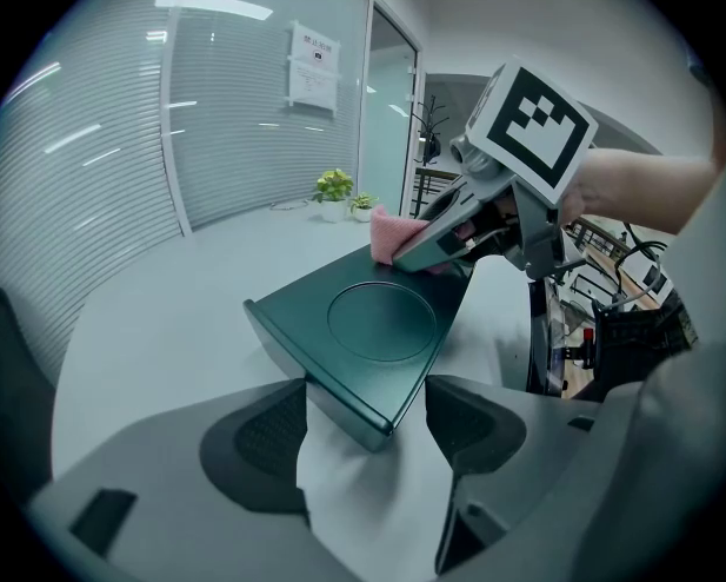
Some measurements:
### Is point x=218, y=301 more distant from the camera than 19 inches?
no

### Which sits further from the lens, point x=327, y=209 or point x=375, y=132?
Farther: point x=375, y=132

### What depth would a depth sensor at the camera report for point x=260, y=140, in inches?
22.3 inches, roughly.

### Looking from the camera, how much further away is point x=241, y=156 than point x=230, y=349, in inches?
14.7 inches more distance.

